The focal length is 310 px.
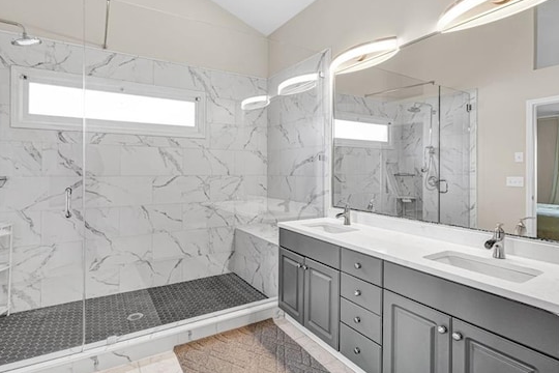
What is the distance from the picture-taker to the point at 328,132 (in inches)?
113

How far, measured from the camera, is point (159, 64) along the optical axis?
3071mm

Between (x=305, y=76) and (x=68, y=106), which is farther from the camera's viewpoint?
(x=305, y=76)

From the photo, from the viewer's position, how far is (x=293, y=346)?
92.4 inches

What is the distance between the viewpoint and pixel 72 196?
267cm

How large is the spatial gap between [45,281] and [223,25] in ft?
10.1

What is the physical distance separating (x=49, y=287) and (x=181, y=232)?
115cm

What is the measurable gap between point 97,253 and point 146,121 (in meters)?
1.28

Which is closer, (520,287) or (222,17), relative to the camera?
(520,287)

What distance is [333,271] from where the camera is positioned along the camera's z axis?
1.97m

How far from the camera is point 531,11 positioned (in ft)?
5.14

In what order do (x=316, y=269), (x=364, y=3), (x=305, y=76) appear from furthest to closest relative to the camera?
(x=305, y=76), (x=364, y=3), (x=316, y=269)

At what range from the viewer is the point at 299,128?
3.20 metres

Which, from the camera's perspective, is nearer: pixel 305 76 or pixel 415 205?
pixel 415 205

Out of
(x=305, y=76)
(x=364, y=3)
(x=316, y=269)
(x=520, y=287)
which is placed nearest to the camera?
(x=520, y=287)

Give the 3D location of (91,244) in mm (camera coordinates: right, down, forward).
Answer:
(-1651, 502, 2715)

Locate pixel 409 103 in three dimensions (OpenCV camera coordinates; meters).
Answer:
(0.91, -0.59, 2.23)

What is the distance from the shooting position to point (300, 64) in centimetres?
319

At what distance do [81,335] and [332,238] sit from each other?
192 cm

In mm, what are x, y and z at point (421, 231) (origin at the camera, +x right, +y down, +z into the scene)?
(928, 292, 2077)

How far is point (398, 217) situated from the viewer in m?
2.27

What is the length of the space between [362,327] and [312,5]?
2889mm

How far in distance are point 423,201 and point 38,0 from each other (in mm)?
3432
